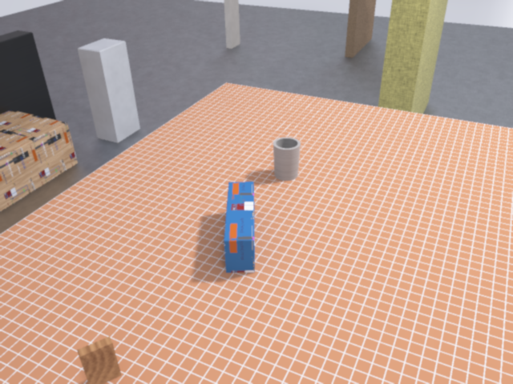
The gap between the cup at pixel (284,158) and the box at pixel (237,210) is 10.3 centimetres.
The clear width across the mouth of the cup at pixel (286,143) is 3.9 centimetres.
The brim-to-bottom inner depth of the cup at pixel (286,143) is 6.2 centimetres.
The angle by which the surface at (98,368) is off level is 90°.
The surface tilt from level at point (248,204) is 1°.
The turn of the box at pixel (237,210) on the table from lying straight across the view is 90°.
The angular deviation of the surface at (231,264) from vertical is 0°.
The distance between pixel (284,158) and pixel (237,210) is 18.4 centimetres.
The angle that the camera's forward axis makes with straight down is 57°.
